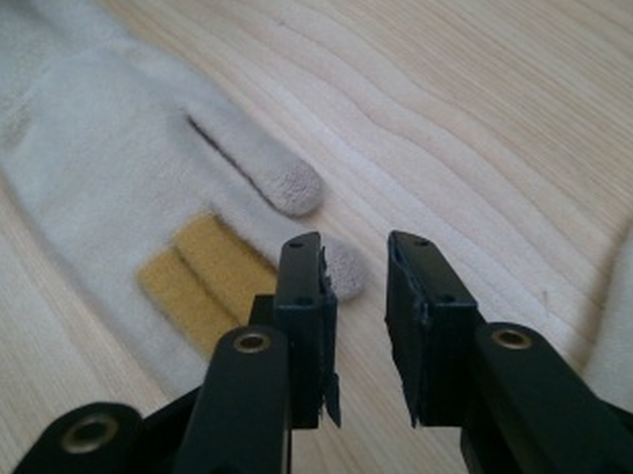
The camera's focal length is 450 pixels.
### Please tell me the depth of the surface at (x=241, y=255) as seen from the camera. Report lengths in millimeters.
153

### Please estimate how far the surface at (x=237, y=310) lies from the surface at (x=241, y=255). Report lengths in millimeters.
19

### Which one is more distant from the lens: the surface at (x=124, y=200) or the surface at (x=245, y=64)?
surface at (x=245, y=64)

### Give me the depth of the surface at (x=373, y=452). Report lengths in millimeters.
143

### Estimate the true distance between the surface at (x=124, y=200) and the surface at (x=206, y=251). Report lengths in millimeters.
35

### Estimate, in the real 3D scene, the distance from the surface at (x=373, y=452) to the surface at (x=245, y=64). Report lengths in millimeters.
167

